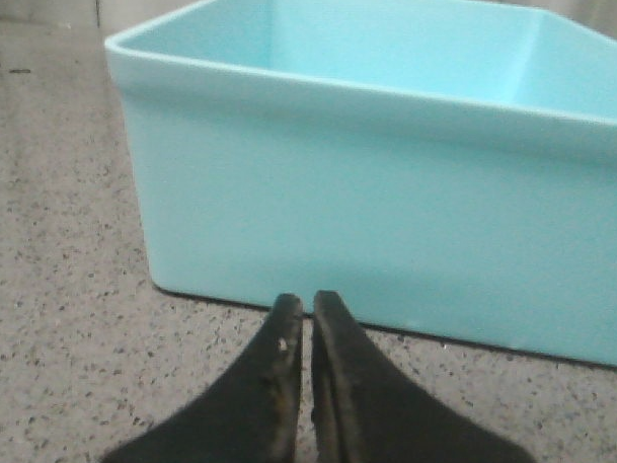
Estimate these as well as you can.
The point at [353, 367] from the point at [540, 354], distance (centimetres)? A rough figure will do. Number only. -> 16
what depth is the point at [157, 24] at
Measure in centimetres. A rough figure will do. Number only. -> 20
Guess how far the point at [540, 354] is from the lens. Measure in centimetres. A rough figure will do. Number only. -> 21
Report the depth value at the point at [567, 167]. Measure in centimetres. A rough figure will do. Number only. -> 16
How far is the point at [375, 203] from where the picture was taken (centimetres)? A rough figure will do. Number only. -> 18
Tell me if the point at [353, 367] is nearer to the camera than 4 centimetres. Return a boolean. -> false
